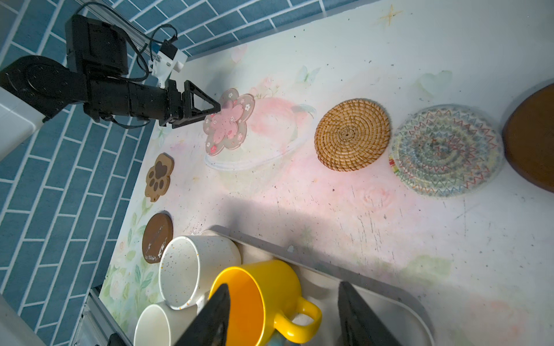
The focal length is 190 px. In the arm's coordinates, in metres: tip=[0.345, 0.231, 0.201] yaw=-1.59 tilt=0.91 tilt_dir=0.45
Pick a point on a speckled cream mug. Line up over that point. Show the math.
Speckled cream mug: pixel (205, 249)
Where the gripper would land: (354, 265)
Error right in the image: about -0.184 m
Error up in the image: about 0.015 m
Image right, in the arm's axes = (cos(yaw), sin(yaw)) = (cos(-1.59), sin(-1.59)) = (-0.019, -1.000)
Image up, in the arm's axes = (-sin(yaw), cos(yaw)) = (1.000, -0.019)
Move = error right * image right + error up * image up = -0.184 * (-0.019, -1.000) + 0.015 * (1.000, -0.019) = (0.018, 0.184) m
Target = tip + move = (0.345, 0.231) + (0.018, 0.184) = (0.363, 0.415) m
Distance to move = sqrt(0.018^2 + 0.184^2) = 0.185 m
Lined up already (within 0.02 m)? 0.185 >= 0.02, so no
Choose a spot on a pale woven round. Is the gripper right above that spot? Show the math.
Pale woven round: pixel (353, 132)
Where the gripper would land: (354, 265)
Error right in the image: about 0.018 m
Error up in the image: about 0.173 m
Image right, in the arm's axes = (cos(yaw), sin(yaw)) = (cos(-1.59), sin(-1.59)) = (-0.019, -1.000)
Image up, in the arm's axes = (-sin(yaw), cos(yaw)) = (1.000, -0.019)
Move = error right * image right + error up * image up = 0.018 * (-0.019, -1.000) + 0.173 * (1.000, -0.019) = (0.173, -0.021) m
Target = tip + move = (0.345, 0.231) + (0.173, -0.021) = (0.518, 0.210) m
Distance to move = sqrt(0.173^2 + (-0.021)^2) = 0.174 m
Lined up (within 0.02 m)? 0.174 >= 0.02, so no
